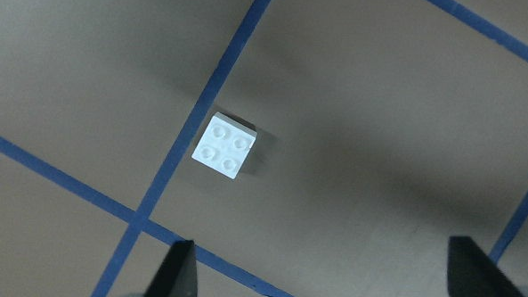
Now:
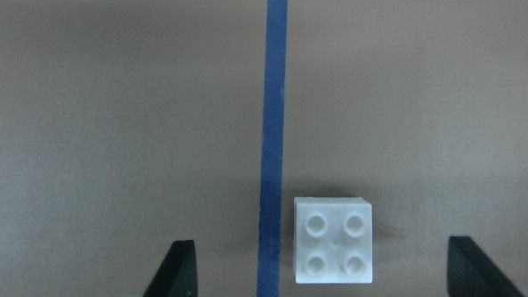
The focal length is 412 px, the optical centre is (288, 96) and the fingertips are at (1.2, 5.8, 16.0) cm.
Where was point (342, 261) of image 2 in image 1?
[222, 159]
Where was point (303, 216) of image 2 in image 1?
[213, 124]
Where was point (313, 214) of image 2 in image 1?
[219, 126]
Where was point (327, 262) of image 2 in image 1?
[213, 155]
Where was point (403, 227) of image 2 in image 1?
[270, 160]
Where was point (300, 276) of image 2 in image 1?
[195, 155]
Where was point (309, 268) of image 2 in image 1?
[201, 153]
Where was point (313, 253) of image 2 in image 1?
[208, 146]
